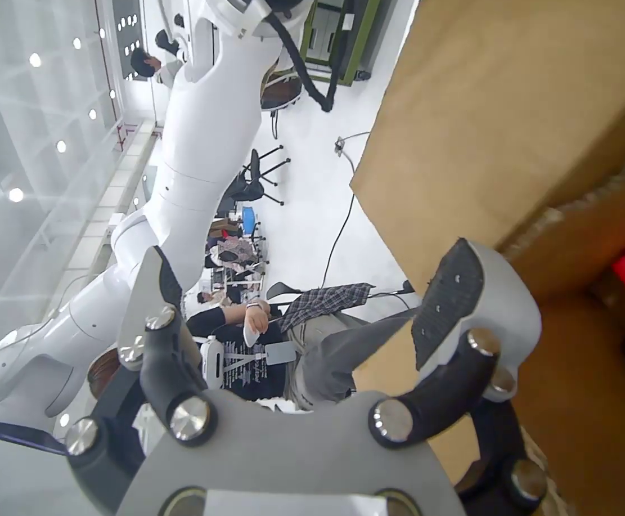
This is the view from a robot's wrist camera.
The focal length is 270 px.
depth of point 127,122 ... 523cm
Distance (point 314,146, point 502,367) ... 249cm
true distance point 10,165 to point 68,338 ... 501cm
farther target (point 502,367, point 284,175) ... point 284,175
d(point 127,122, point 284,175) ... 457cm
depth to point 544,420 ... 13cm
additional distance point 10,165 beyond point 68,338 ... 286cm
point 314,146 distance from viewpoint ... 234cm
